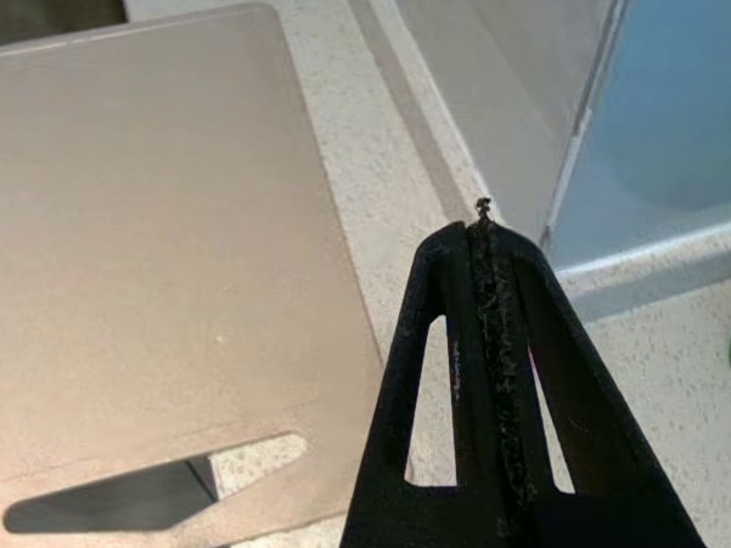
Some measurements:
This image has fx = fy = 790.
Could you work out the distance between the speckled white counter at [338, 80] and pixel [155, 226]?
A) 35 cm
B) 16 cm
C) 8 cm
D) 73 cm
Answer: B) 16 cm
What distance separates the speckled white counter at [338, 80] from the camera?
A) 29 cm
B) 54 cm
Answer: B) 54 cm
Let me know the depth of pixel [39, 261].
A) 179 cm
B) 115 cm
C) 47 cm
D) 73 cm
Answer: C) 47 cm
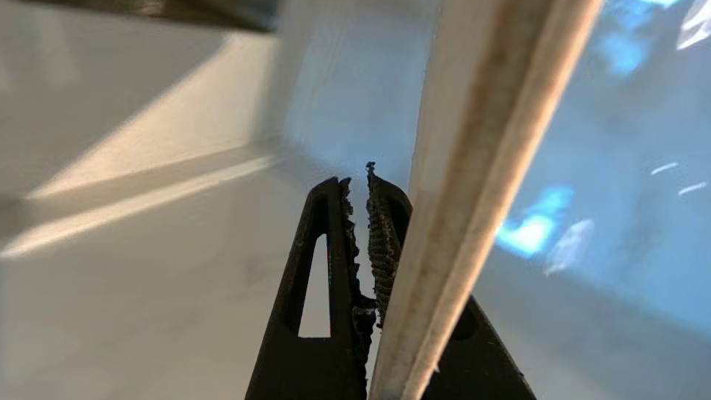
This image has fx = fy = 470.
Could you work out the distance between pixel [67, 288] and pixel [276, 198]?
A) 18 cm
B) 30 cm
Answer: B) 30 cm
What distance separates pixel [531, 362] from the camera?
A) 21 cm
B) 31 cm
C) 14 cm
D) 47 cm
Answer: D) 47 cm
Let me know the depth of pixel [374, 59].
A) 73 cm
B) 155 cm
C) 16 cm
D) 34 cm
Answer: A) 73 cm
